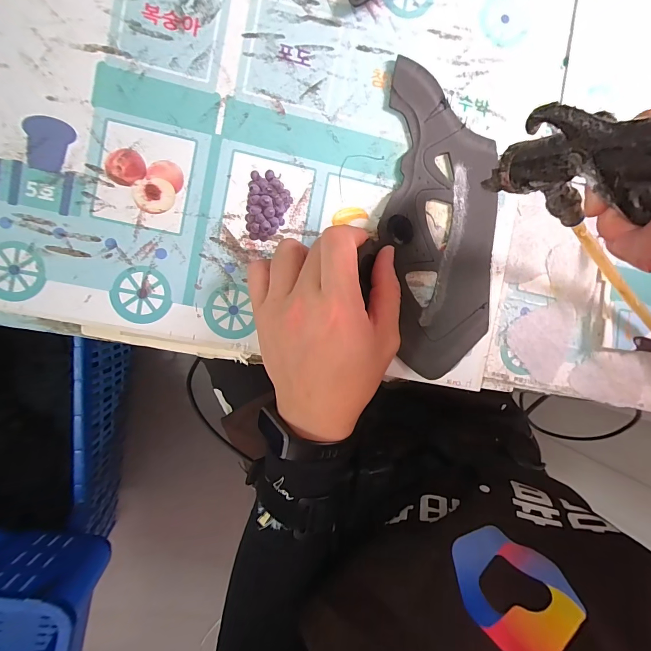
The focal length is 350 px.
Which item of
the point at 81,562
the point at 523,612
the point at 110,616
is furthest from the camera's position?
the point at 110,616

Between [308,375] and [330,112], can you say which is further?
[330,112]

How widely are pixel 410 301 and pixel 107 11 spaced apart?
295 millimetres

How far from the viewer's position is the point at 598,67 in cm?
28.0

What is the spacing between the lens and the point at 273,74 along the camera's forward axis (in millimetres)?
256

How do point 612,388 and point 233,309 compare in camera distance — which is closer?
point 233,309

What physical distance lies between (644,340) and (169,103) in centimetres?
41.8

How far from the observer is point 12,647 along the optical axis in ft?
2.023

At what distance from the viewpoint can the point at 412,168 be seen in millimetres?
267

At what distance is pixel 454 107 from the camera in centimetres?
27.0

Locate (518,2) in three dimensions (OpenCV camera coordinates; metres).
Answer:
(0.150, -0.250, 0.270)

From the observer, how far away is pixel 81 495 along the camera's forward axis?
2.120 ft

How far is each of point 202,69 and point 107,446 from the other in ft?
2.660

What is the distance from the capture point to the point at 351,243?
0.204 m

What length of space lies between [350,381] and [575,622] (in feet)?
0.594

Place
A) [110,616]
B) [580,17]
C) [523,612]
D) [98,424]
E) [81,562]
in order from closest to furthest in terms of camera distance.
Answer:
[523,612] → [580,17] → [81,562] → [98,424] → [110,616]

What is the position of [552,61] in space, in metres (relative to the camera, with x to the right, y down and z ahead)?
(0.181, -0.210, 0.277)

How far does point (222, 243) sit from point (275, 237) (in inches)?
1.53

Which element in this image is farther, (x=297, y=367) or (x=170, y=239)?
(x=170, y=239)

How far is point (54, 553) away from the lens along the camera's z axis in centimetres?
56.8

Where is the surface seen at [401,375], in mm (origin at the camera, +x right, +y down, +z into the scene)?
(61, 40, 278)

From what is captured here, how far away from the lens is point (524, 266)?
0.282 meters

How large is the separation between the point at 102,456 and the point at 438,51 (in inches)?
35.35
